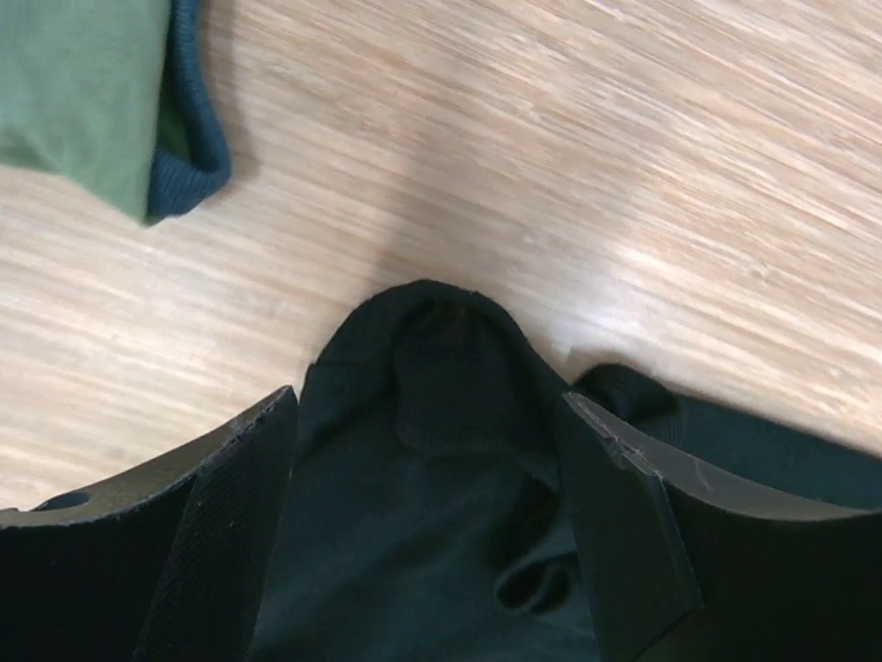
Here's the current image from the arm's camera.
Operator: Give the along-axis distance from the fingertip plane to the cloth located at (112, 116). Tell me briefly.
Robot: The approach-axis offset between the TCP and the cloth located at (112, 116) is 4.0 centimetres.
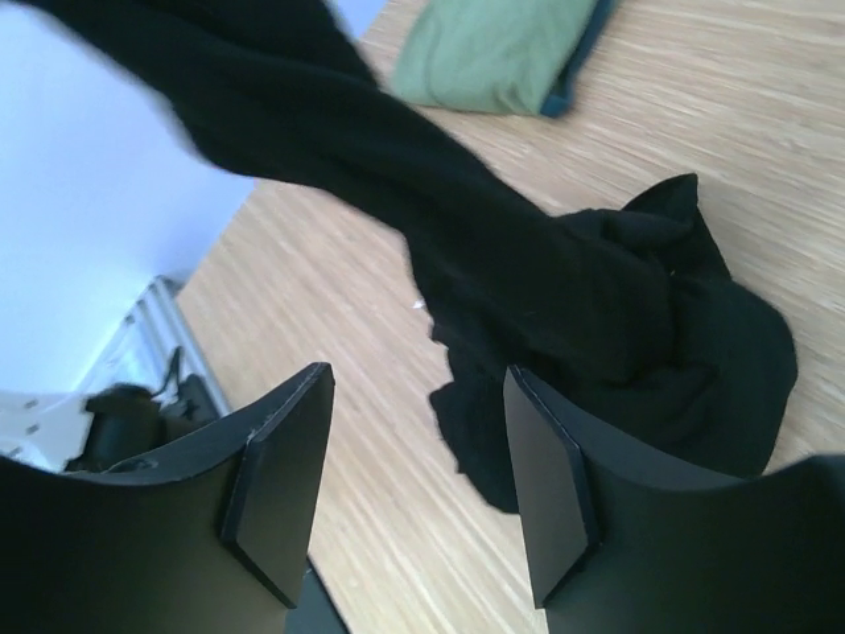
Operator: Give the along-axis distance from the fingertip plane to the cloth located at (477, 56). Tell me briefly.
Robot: The approach-axis offset between the TCP and the cloth located at (477, 56) is 38.8 centimetres.
